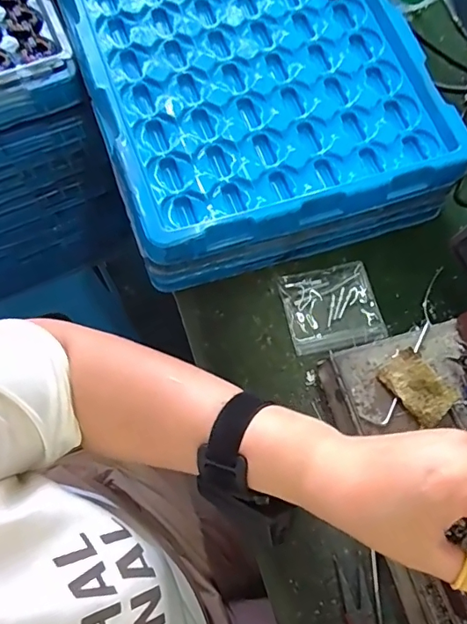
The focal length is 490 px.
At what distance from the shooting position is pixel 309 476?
26.0 centimetres

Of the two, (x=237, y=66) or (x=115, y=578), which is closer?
(x=115, y=578)

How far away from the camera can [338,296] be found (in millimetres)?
427

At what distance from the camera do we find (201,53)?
1.500 ft

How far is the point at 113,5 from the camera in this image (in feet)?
1.582

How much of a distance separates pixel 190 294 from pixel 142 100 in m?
0.164

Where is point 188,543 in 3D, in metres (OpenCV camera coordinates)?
(-0.049, 0.254, 0.505)

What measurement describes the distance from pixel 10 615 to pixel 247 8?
1.639ft

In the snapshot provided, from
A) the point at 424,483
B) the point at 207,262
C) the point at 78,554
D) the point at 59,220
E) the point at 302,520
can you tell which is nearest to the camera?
the point at 424,483

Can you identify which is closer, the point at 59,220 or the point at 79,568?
the point at 79,568

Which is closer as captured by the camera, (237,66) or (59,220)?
(237,66)

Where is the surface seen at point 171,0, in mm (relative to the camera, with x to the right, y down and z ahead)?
(-56, -272, 481)

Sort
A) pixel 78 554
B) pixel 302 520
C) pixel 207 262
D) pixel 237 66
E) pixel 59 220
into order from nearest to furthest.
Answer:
pixel 78 554, pixel 302 520, pixel 207 262, pixel 237 66, pixel 59 220

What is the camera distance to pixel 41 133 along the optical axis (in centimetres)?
50.1

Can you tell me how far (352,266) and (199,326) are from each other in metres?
0.143

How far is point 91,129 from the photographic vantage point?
0.524 m

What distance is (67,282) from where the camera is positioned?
2.660ft

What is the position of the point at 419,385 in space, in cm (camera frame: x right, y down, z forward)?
(13.0, 5.4, 34.1)

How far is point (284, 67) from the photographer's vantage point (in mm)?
453

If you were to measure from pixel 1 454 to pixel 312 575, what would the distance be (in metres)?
0.231

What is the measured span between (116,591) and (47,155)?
1.414 feet

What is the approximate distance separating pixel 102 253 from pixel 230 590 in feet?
1.638

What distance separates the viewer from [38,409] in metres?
0.288
